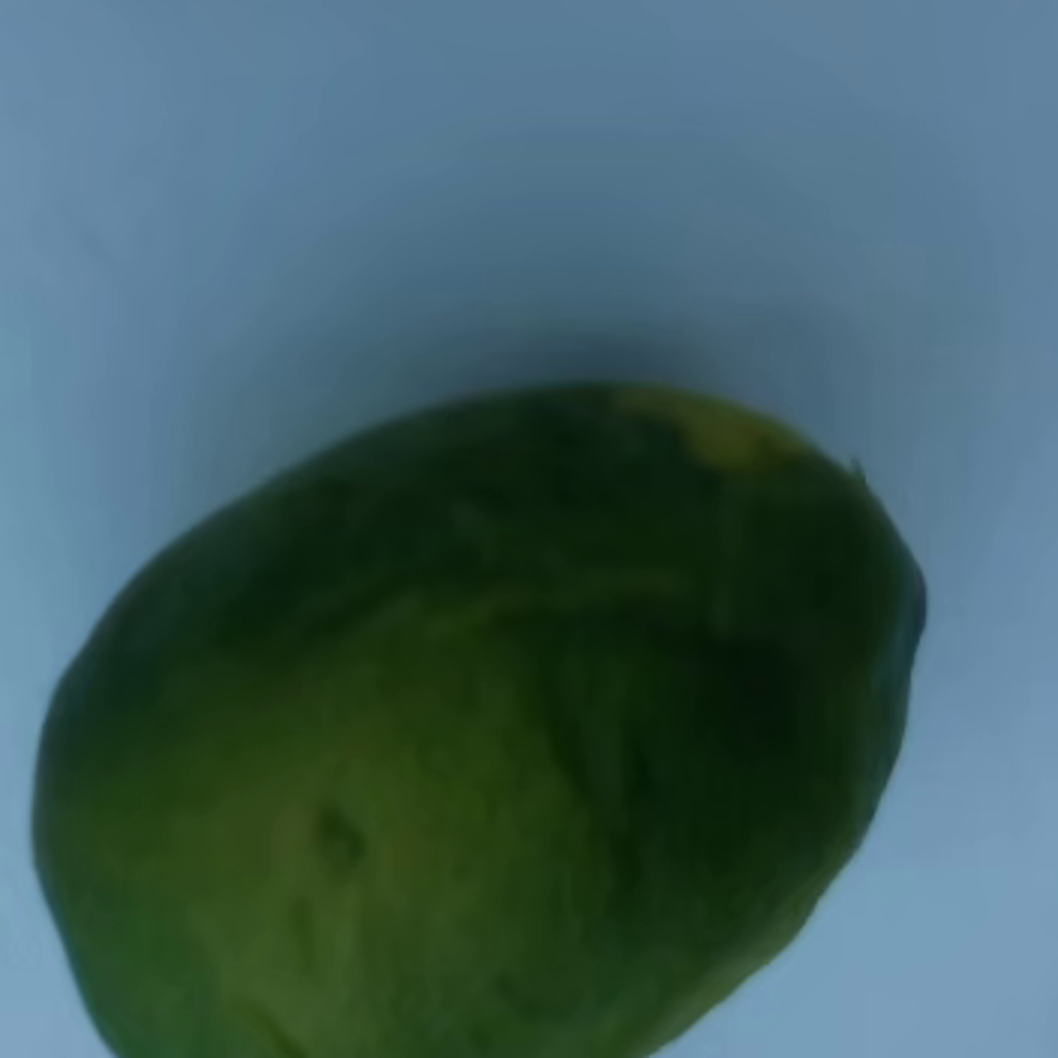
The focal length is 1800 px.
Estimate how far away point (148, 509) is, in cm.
19.7
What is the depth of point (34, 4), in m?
0.188
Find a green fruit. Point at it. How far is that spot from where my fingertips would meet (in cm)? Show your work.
Where the fingertips would meet: at (352, 912), depth ~ 12.0 cm
Green fruit: at (446, 773), depth ~ 13.9 cm
Ahead = object depth - fingertip depth = 13.9 - 12.0 = 1.9 cm
Right of the fingertips ~ 0.8 cm
Down from the fingertips ~ -0.6 cm
Straight-line distance = sqrt(ahead**2 + right**2 + down**2) = sqrt(1.9**2 + 0.8**2 + (-0.6)**2) = 2.1 cm
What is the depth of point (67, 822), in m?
0.152
